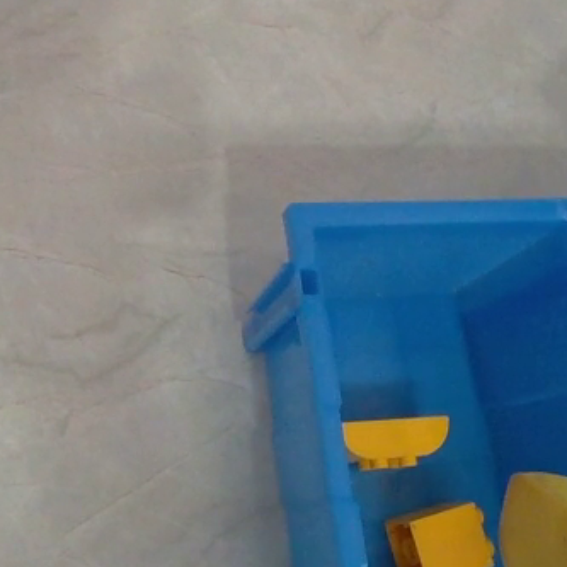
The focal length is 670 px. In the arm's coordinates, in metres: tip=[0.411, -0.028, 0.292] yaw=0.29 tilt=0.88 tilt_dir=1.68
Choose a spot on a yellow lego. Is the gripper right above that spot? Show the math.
Yellow lego: at (378, 443)
Spot straight below the gripper: (124, 536)
Offset right in the image ≈ 0.119 m
Offset up in the image ≈ 0.042 m
Image right, in the arm's axes = (cos(yaw), sin(yaw)) = (cos(0.29), sin(0.29)) = (0.958, 0.286)
Image up, in the arm's axes = (-sin(yaw), cos(yaw)) = (-0.286, 0.958)
Move = offset right · image right + offset up · image up = 0.119 · (0.958, 0.286) + 0.042 · (-0.286, 0.958) = (0.102, 0.074) m
Target = tip + move = (0.411, -0.028) + (0.102, 0.074) = (0.513, 0.046) m
Length of the move = √(0.102² + 0.074²) = 0.126 m
Lined up (within 0.02 m)? 0.126 ≥ 0.02, so no
